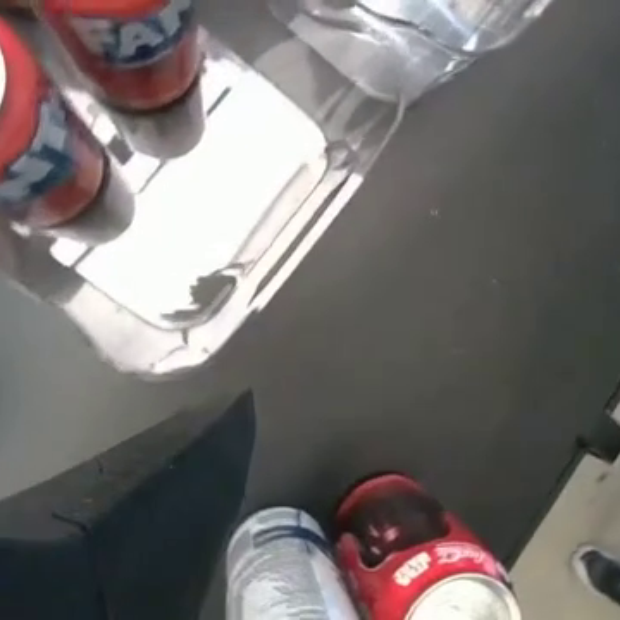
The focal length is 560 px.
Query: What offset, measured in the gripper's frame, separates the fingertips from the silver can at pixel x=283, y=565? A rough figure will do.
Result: left 0.06 m, then down 0.14 m, then forward 0.10 m
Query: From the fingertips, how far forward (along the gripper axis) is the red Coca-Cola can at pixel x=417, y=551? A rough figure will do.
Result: 0.09 m
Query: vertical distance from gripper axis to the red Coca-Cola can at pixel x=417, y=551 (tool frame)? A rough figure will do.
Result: down 0.12 m
